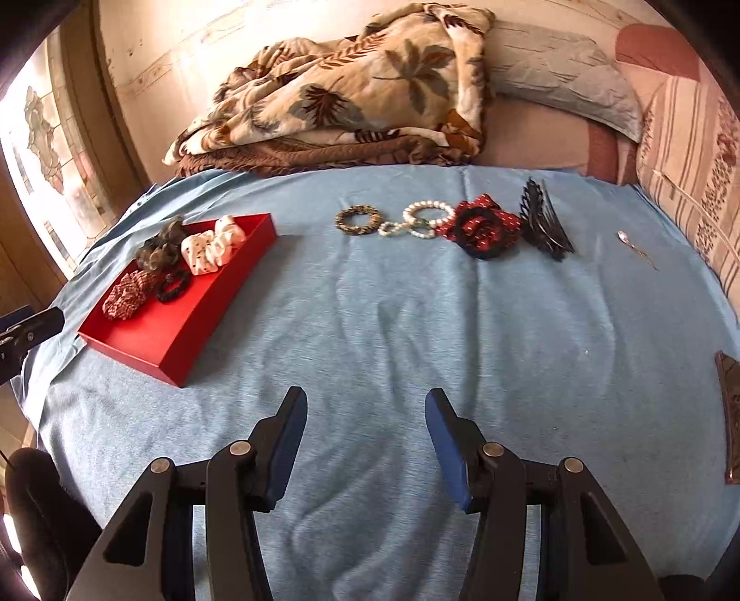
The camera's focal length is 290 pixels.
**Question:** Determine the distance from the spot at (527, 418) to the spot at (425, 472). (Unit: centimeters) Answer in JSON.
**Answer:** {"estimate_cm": 7.9}

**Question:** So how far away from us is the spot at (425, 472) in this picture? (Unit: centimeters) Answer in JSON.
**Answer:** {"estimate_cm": 15.2}

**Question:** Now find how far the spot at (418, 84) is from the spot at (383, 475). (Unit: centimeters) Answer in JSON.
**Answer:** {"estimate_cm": 56.1}

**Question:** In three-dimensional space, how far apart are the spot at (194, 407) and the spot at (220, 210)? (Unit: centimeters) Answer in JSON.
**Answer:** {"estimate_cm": 39.0}

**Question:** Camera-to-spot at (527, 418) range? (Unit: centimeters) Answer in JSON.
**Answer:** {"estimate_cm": 16.2}

